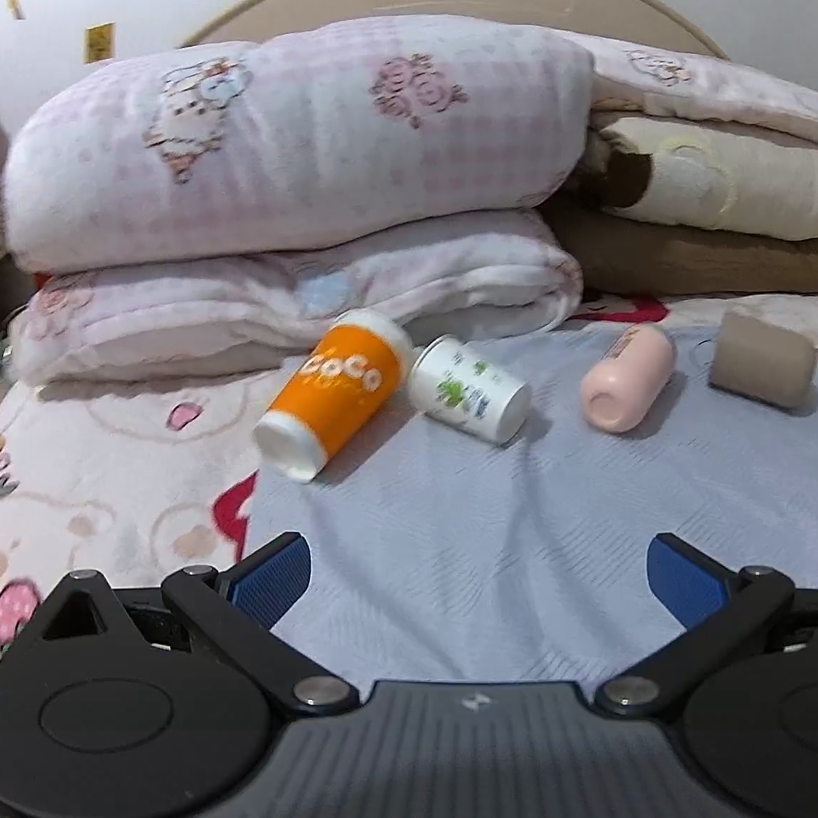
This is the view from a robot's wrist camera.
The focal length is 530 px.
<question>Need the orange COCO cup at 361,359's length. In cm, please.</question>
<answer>14.9 centimeters</answer>
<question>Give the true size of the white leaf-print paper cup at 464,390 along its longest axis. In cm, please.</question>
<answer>9.6 centimeters</answer>
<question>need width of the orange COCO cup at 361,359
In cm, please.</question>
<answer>6.7 centimeters</answer>
